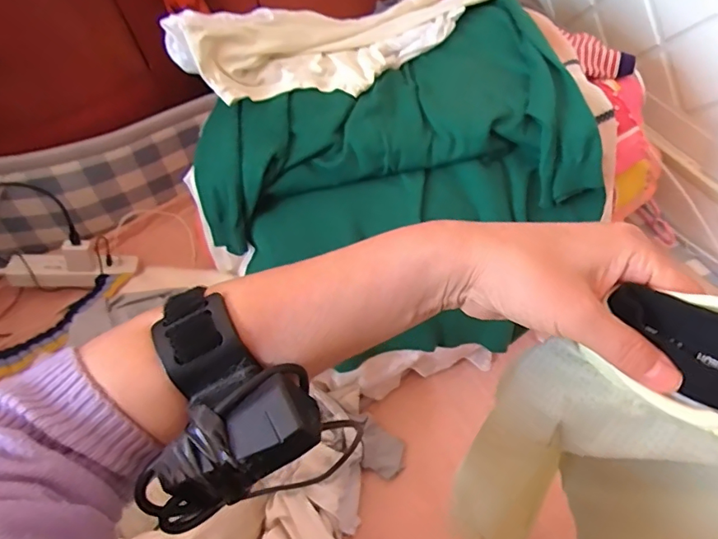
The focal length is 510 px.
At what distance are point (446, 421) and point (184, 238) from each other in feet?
2.059

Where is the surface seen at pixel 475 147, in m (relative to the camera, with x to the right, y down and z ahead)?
(0.132, -0.137, 0.559)

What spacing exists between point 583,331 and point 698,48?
0.698m

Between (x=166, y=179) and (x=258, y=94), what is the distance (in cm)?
42.8

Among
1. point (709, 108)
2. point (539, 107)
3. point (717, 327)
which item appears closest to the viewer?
point (717, 327)

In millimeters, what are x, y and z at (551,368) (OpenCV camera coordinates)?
(107, 55, 274)

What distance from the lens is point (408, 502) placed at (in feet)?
2.077

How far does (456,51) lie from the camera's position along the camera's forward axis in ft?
2.088

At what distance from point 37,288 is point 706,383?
98.0cm

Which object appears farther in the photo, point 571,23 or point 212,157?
point 571,23

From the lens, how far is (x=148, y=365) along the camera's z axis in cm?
24.4

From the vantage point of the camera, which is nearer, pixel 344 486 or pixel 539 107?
pixel 539 107

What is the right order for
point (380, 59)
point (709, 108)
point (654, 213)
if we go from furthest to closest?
point (654, 213), point (709, 108), point (380, 59)

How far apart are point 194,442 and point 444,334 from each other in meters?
0.420

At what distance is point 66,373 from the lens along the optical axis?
0.248m

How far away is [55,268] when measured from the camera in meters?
0.893

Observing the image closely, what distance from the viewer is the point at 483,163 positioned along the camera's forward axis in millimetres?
577

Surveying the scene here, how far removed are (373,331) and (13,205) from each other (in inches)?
32.15

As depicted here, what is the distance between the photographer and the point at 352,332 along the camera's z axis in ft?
0.841

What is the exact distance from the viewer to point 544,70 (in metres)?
0.565

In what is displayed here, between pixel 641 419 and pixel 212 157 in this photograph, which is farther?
pixel 212 157

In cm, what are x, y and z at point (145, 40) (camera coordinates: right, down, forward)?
(-35.1, -37.9, 86.8)

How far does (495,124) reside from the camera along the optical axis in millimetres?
550
